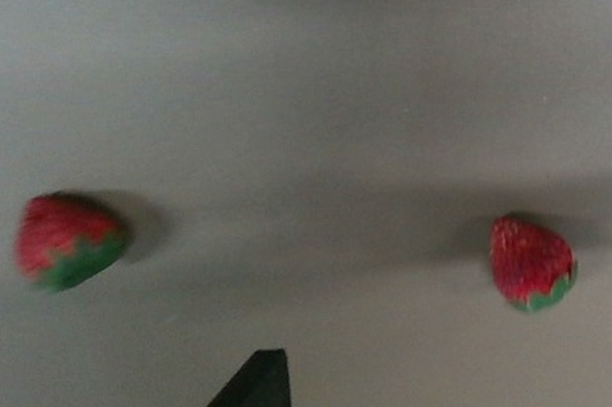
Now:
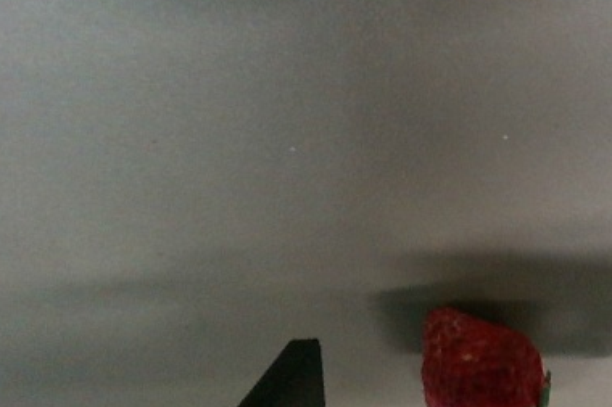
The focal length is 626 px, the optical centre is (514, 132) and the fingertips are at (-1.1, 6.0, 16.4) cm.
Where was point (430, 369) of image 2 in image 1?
[497, 255]
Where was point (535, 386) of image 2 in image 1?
[568, 264]
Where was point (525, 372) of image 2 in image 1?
[561, 256]
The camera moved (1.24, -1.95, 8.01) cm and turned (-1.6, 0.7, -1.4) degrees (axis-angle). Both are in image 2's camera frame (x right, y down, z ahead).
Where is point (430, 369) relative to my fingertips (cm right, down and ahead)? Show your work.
In image 1: (497, 255)
Lens distortion: small
Without the rotation = (497, 255) rotated by (1.6, -0.7, 1.4) degrees = (487, 236)
Shift in y = 236 - 369 = -133 px
Pixels from centre = 236 - 132 = 104 px
Depth = (focal length × move down - pixels from centre × move ahead) / shift = (626 × (-1.95) - 104 × 8.01) / (-133) = (-1220.7 - 833.04) / (-133) = -2053.74 / (-133) = 15.4 cm
Right of the camera = (x - centre x) × depth / focal length = (430 - 514) × 15.4 / 626 = -2.1 cm
Down from the camera = (y - centre y) × depth / focal length = (369 - 132) × 15.4 / 626 = 5.8 cm
Offset = (right, down, depth) - fingertips = (-2.1, 5.8, 15.4) - (-1.1, 6.0, 16.4) = (-1.0, -0.2, -1.0) cm
Is that point where the fingertips would close? yes
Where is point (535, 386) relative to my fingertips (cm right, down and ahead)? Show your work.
In image 1: (568, 264)
Lens distortion: small
Without the rotation = (568, 264) rotated by (1.6, -0.7, 1.4) degrees = (557, 247)
Shift in y = 247 - 386 = -139 px
Pixels from centre = 247 - 132 = 115 px
Depth = (focal length × move down - pixels from centre × move ahead) / shift = (626 × (-1.95) - 115 × 8.01) / (-139) = (-1220.7 - 921.15) / (-139) = -2141.85 / (-139) = 15.4 cm
Right of the camera = (x - centre x) × depth / focal length = (535 - 514) × 15.4 / 626 = 0.5 cm
Down from the camera = (y - centre y) × depth / focal length = (386 - 132) × 15.4 / 626 = 6.2 cm
Offset = (right, down, depth) - fingertips = (0.5, 6.2, 15.4) - (-1.1, 6.0, 16.4) = (1.6, 0.2, -1.0) cm
Is that point where the fingertips would close? yes
